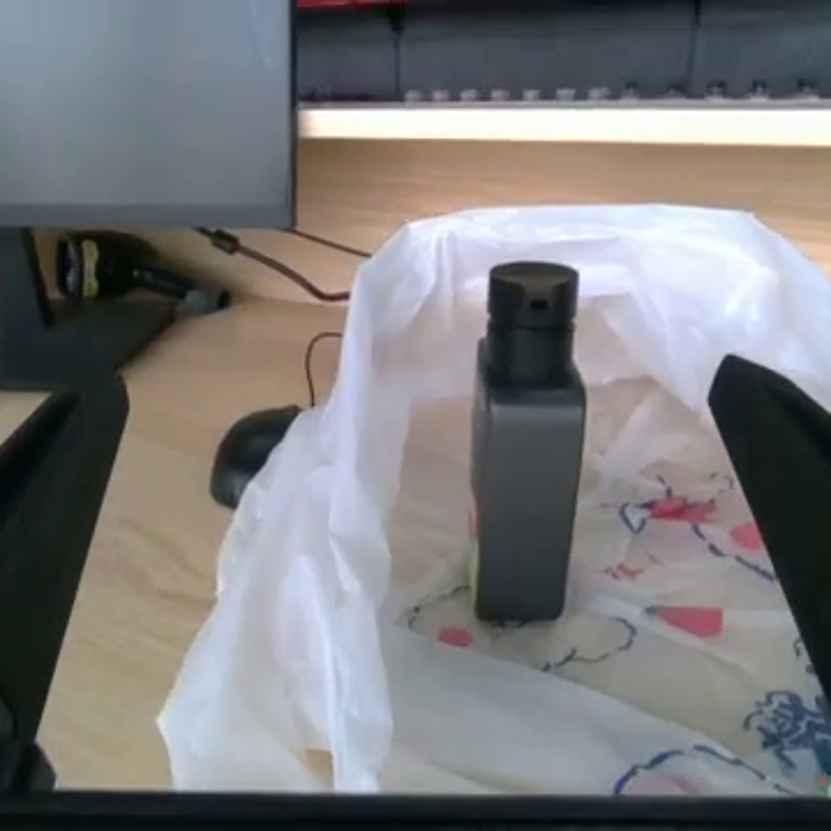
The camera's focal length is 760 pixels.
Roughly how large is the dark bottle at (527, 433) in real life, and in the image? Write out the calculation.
Real size ≈ 14.3 cm
Edge pixels: (519, 619), (536, 264)
Apparent size = sqrt((536 - 519)^2 + (619 - 264)^2) = 355 px
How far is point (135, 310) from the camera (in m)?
0.668
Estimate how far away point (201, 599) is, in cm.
33.7
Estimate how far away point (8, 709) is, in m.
0.080
